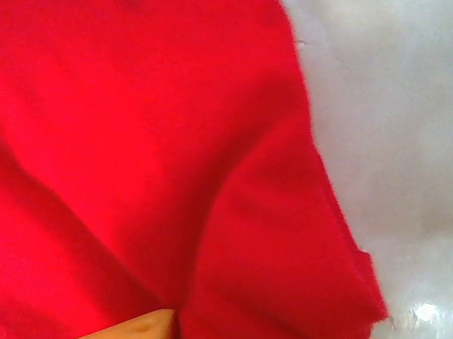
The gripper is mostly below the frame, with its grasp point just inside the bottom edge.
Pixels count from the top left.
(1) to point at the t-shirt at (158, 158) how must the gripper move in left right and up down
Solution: 1.7 cm left, 4.2 cm up
